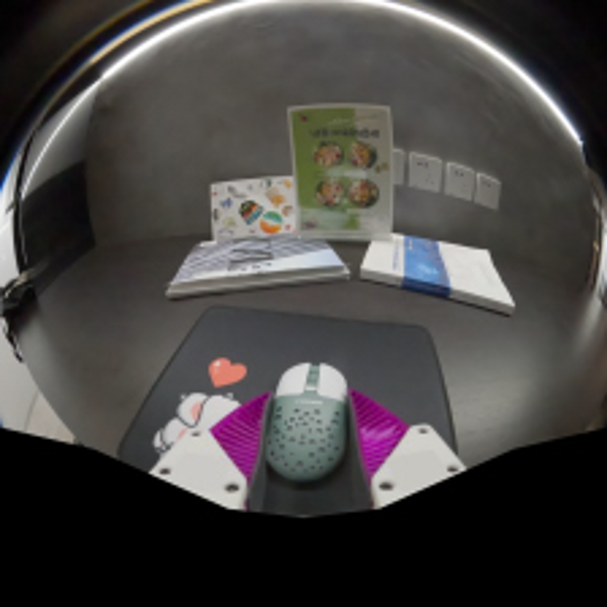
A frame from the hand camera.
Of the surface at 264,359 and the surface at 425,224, the surface at 264,359 is lower.
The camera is 0.187 metres above the work surface.
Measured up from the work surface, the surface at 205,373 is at 0.000 metres.
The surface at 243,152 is 0.218 metres above the work surface.
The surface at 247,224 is 0.041 metres above the work surface.
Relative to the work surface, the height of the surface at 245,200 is 0.097 metres.
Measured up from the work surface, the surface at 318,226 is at 0.042 metres.
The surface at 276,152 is 0.211 metres above the work surface.
